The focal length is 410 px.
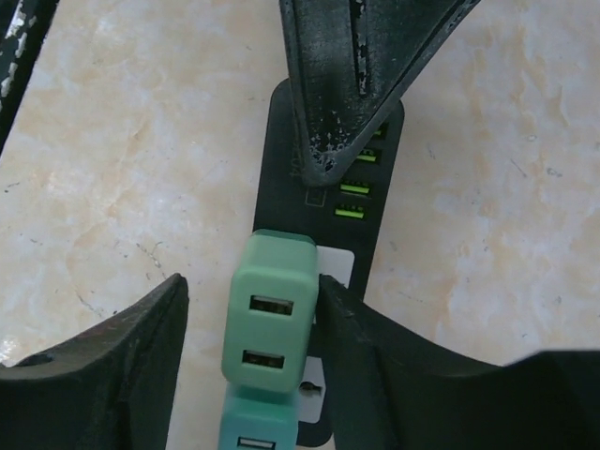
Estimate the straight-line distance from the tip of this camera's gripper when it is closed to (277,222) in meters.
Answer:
0.025

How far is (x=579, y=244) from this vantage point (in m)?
0.264

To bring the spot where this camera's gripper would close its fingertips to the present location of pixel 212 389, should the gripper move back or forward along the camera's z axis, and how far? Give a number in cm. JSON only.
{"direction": "forward", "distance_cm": 6.2}

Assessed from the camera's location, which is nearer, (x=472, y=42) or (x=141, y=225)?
(x=141, y=225)

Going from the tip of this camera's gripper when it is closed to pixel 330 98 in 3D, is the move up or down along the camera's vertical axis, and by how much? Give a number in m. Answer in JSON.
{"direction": "up", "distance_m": 0.063}

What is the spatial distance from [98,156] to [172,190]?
43 millimetres

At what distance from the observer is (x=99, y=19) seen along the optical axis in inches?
8.56

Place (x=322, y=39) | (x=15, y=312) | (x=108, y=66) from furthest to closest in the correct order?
(x=108, y=66), (x=15, y=312), (x=322, y=39)

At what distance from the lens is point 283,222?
15.4cm

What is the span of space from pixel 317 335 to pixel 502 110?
0.201 meters

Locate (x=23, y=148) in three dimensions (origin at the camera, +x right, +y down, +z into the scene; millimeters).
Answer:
(-147, -41, 202)

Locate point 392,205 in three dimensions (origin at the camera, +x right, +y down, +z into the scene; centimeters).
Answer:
(5.3, -1.1, 24.1)

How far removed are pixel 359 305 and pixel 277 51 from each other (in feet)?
0.585

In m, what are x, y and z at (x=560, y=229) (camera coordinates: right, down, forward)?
(0.159, 0.003, 0.262)

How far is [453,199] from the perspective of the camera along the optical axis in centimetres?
24.9

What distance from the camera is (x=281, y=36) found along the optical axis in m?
0.239

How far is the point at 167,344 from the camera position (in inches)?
4.12

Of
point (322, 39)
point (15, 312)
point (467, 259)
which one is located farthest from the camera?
point (467, 259)

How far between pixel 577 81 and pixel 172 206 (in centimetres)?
26.9

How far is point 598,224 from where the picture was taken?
0.268m

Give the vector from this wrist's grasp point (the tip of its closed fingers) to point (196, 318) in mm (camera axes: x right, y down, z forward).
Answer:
(-38, 28, 64)

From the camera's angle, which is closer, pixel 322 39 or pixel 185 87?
pixel 322 39

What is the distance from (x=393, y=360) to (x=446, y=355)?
0.013 m

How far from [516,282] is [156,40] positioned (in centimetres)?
25.3

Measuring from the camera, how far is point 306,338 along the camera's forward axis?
127 mm

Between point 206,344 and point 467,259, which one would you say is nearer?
point 206,344

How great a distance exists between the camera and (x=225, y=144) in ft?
0.737
